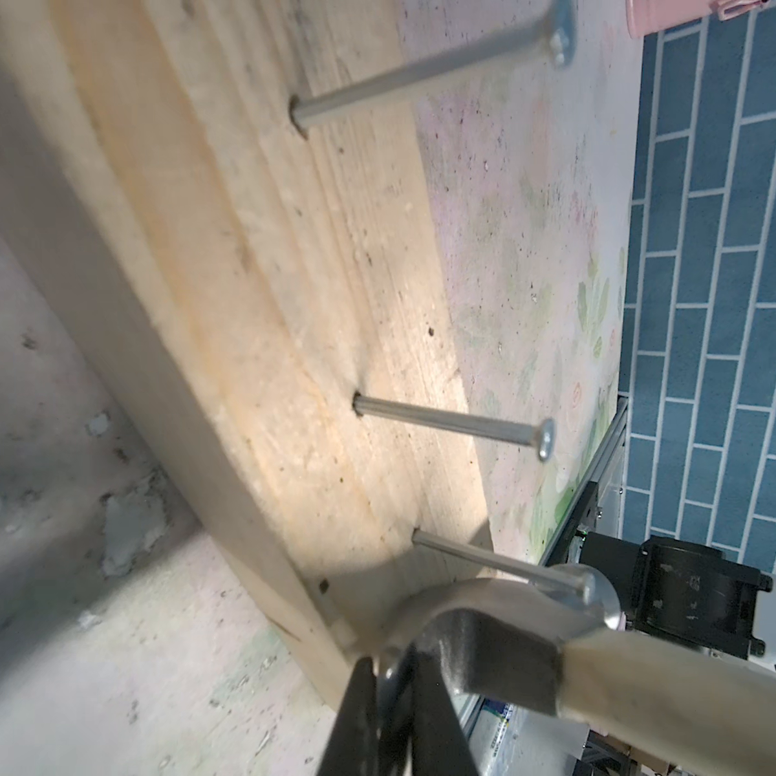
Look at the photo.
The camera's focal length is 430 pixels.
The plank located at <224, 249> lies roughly 8.4 centimetres from the fingertips.
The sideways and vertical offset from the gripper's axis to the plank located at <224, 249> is 2.8 centimetres left and 7.9 centimetres up.
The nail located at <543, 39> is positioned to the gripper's right.
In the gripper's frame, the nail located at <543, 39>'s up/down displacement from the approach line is 10.2 centimetres up.
